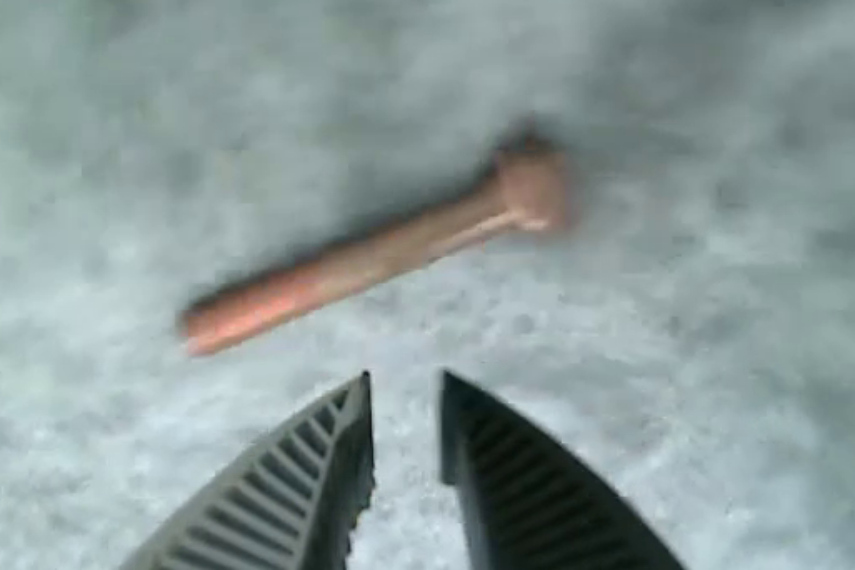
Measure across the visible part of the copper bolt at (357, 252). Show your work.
Real size ~ 7.4 cm
Endpoints: (184, 315), (563, 179)
Size in the image = sqrt((563 - 184)**2 + (315 - 179)**2) = 403 px
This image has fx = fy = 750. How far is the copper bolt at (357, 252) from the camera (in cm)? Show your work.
Depth = focal length * real size / size in the image = 750 * 7.4 / 403 = 13.8 cm
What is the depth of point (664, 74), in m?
0.131
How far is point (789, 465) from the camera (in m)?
0.199
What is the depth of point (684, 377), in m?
0.173
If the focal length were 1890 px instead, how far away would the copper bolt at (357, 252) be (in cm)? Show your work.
Depth = focal length * real size / size in the image = 1890 * 7.4 / 403 = 34.7 cm
